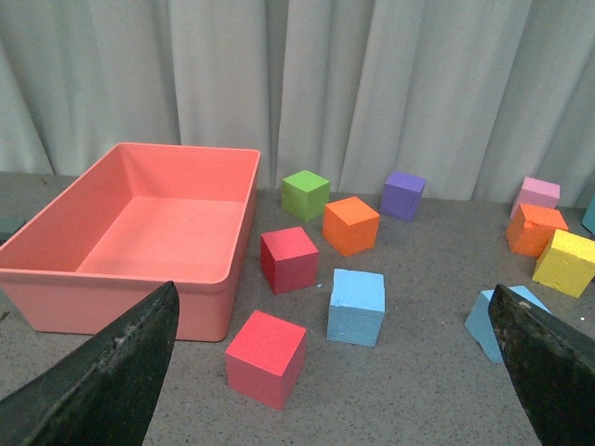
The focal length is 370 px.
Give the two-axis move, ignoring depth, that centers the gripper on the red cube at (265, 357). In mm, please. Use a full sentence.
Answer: In the plane normal to the approach direction, the tool must move to align with the red cube at (265, 357) by 38 mm left and 207 mm down.
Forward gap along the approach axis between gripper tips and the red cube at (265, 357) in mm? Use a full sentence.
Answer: The forward offset of the red cube at (265, 357) from the gripper's fingertips along the approach axis is 162 mm.
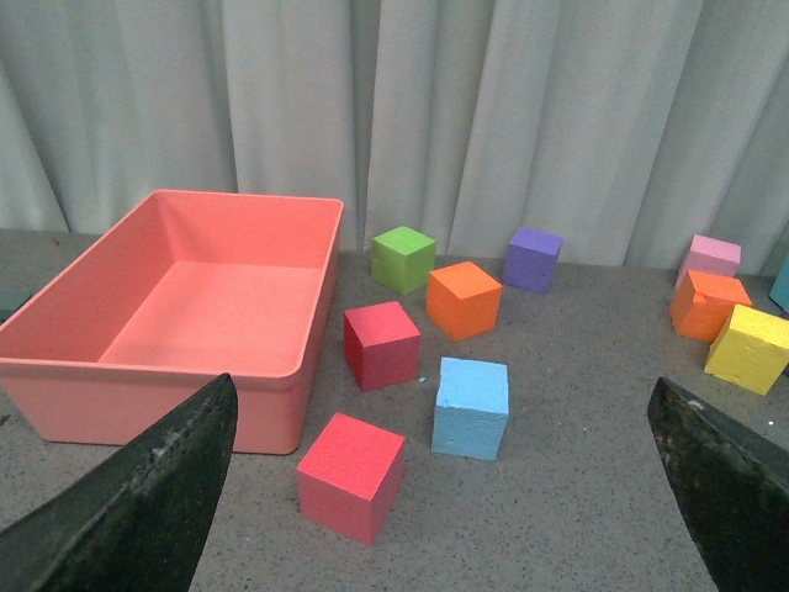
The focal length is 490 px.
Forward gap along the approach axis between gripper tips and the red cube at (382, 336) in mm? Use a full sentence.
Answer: The forward offset of the red cube at (382, 336) from the gripper's fingertips along the approach axis is 315 mm.
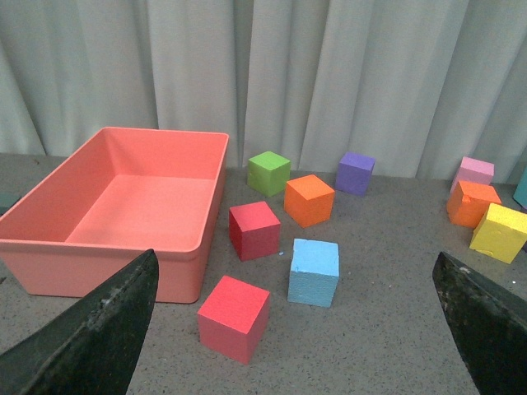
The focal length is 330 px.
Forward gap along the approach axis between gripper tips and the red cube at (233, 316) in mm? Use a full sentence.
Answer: The forward offset of the red cube at (233, 316) from the gripper's fingertips along the approach axis is 162 mm.
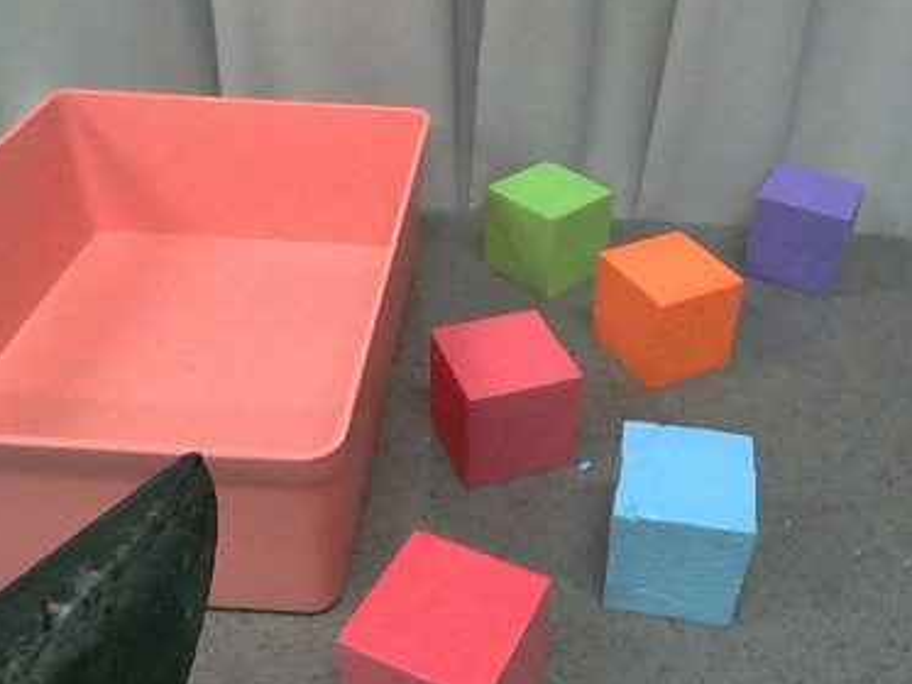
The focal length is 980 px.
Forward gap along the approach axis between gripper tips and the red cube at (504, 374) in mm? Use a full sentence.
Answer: The forward offset of the red cube at (504, 374) from the gripper's fingertips along the approach axis is 320 mm.
